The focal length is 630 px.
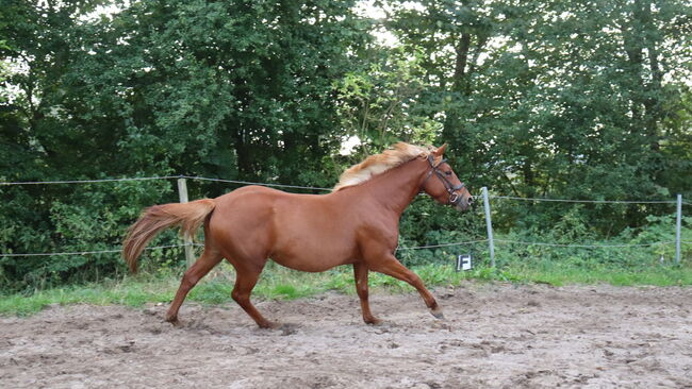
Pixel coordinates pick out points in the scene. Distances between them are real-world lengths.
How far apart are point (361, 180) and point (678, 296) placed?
4.68m

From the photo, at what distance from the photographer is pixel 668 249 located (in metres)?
10.7

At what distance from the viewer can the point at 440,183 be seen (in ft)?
21.3

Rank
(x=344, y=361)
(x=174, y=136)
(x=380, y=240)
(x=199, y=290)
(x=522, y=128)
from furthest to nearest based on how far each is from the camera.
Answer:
(x=522, y=128) → (x=174, y=136) → (x=199, y=290) → (x=380, y=240) → (x=344, y=361)

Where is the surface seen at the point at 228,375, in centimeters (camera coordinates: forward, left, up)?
(422, 79, -123)

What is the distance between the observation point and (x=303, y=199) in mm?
6039

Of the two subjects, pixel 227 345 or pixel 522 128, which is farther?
pixel 522 128

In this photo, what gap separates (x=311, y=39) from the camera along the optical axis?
1196cm

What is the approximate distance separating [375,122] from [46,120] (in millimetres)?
6304

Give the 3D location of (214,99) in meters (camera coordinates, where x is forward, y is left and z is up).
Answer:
(10.73, 2.26, 1.63)

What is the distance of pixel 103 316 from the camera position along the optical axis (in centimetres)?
650

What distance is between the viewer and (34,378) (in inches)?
166

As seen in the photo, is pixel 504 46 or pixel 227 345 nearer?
pixel 227 345

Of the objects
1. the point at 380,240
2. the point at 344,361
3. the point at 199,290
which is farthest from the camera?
the point at 199,290

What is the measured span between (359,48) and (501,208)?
475 cm

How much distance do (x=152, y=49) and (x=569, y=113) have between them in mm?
8615

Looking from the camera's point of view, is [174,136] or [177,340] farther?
[174,136]

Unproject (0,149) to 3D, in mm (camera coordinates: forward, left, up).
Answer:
(11359, 6275, 822)

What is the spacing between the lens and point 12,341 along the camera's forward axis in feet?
17.7

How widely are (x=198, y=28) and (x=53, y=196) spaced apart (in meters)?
4.32

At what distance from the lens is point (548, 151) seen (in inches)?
565

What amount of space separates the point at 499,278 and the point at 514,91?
23.3 feet

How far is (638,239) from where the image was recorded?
11516 mm
